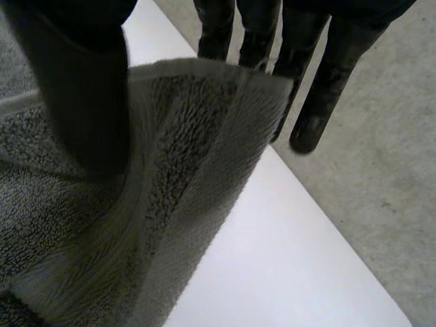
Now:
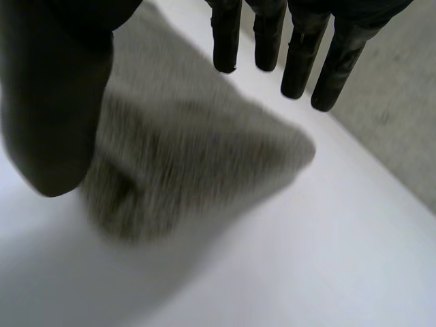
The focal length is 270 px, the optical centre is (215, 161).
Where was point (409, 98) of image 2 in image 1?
[414, 73]
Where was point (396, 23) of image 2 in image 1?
out of view
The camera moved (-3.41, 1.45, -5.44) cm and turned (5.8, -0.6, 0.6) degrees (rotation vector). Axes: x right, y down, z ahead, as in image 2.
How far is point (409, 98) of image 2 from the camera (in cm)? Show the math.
Same point in image 1: (414, 73)
Lens distortion: small
Without the rotation = (414, 73) rotated by (-5.8, 0.6, -0.6) degrees = (412, 100)
Shift in x = 412 - 409 = 3 px, too small to triangulate
Estimated depth ≈ 52.6 cm
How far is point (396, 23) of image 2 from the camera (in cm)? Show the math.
Same point in image 1: out of view, so can't triangulate
Estimated depth ≈ 52.5 cm
